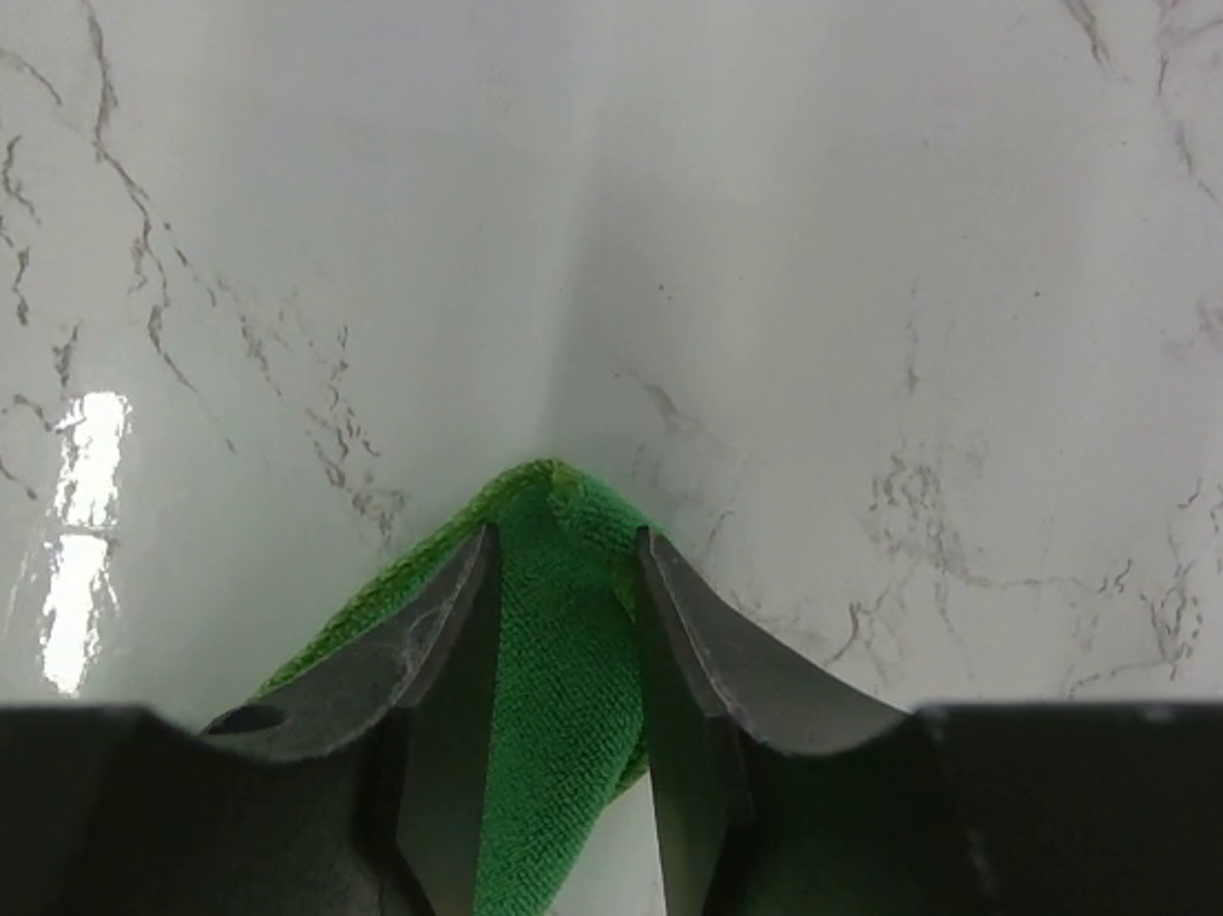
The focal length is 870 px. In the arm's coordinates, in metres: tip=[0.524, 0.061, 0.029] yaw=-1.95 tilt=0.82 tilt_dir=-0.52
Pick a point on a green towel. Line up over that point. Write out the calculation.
Green towel: at (567, 742)
Spot straight below the gripper: (558, 548)
Error right in the picture ≈ 0.001 m
Error up in the picture ≈ -0.035 m
Picture right, in the arm's axes = (cos(yaw), sin(yaw)) = (cos(-1.95), sin(-1.95)) = (-0.370, -0.929)
Picture up, in the arm's axes = (-sin(yaw), cos(yaw)) = (0.929, -0.370)
Move = error right × picture right + error up × picture up = 0.001 × (-0.370, -0.929) + (-0.035) × (0.929, -0.370) = (-0.033, 0.012) m
Target = tip + move = (0.524, 0.061) + (-0.033, 0.012) = (0.491, 0.073) m
Distance to move = √((-0.033)² + 0.012²) = 0.035 m
Lined up to begin with (within 0.02 m)? 0.035 ≥ 0.02, so no
